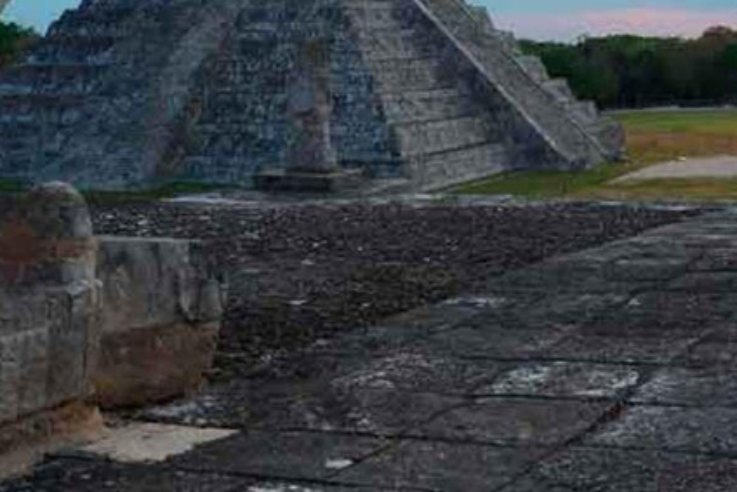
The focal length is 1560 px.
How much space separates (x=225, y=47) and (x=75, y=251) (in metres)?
19.7

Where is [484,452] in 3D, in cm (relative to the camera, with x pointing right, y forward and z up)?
(39, 532, -70)

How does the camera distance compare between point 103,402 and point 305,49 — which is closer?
point 103,402

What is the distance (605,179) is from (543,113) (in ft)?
12.8

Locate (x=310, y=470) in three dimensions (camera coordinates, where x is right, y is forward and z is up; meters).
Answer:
(-0.19, 5.12, -0.73)

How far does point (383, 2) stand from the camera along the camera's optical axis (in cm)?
2609

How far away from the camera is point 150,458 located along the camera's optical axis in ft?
17.6

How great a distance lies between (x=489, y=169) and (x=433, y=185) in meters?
2.38

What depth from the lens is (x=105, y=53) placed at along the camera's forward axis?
1033 inches

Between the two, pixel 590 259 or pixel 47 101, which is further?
pixel 47 101

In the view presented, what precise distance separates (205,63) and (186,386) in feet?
60.8

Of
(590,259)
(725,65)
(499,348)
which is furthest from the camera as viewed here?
(725,65)

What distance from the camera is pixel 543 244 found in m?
11.9

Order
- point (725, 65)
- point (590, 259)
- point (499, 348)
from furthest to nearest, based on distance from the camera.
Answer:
point (725, 65)
point (590, 259)
point (499, 348)

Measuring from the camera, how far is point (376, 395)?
248 inches

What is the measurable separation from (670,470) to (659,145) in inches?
924

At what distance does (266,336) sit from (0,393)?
115 inches

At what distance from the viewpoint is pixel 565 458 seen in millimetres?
5220

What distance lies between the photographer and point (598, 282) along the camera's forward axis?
9.51 meters

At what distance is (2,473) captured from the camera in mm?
5128

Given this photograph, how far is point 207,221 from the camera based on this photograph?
14.4 metres

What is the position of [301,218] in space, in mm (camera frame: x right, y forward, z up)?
(-623, 14486, 259)
